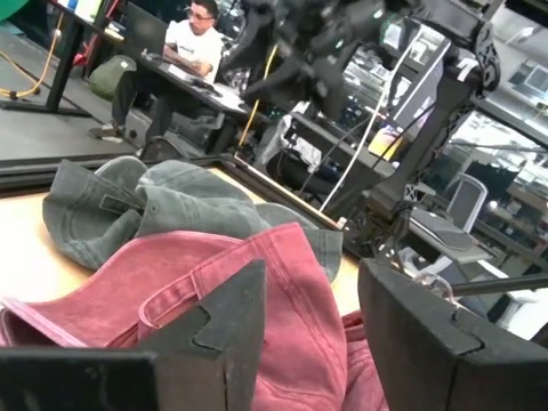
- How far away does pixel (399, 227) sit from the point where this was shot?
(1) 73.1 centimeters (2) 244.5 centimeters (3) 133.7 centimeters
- 1
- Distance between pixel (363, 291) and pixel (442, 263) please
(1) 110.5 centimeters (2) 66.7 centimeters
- 1
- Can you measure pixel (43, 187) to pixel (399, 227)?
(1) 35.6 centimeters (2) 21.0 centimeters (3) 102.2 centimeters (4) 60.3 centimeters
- 4
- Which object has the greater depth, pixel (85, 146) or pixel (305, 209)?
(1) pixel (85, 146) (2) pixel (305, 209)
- 1
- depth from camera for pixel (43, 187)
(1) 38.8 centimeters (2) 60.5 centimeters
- 1
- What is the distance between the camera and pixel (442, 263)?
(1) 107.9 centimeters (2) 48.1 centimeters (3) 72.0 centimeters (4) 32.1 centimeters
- 1
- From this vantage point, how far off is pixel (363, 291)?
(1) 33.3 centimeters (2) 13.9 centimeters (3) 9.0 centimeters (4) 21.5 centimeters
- 3
